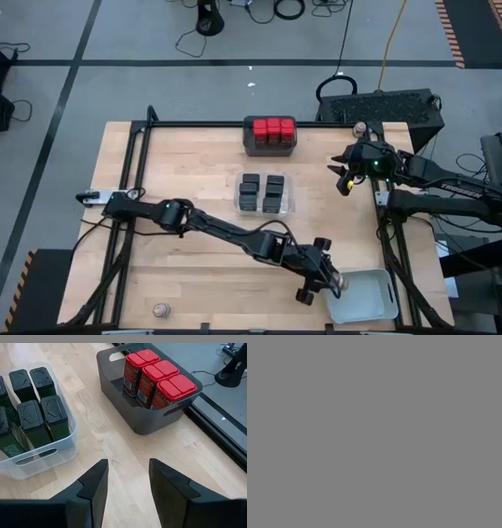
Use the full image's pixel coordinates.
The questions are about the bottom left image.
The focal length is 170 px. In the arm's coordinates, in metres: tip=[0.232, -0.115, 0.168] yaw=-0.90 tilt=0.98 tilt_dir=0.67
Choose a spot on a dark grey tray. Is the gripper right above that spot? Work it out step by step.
Dark grey tray: at (147, 420)
Going straight down, the gripper lands at: (118, 515)
Gap right in the picture ≈ 0.052 m
Gap up in the picture ≈ 0.143 m
Picture right, in the arm's axes = (cos(yaw), sin(yaw)) = (cos(-0.90), sin(-0.90)) = (0.622, -0.783)
Picture up, in the arm's axes = (-sin(yaw), cos(yaw)) = (0.783, 0.622)
Move = gap right × picture right + gap up × picture up = 0.052 × (0.622, -0.783) + 0.143 × (0.783, 0.622) = (0.144, 0.048) m
New position = tip + move = (0.232, -0.115) + (0.144, 0.048) = (0.376, -0.067) m
Distance to move = √(0.144² + 0.048²) = 0.152 m
Lined up (within 0.02 m)? 0.152 ≥ 0.02, so no
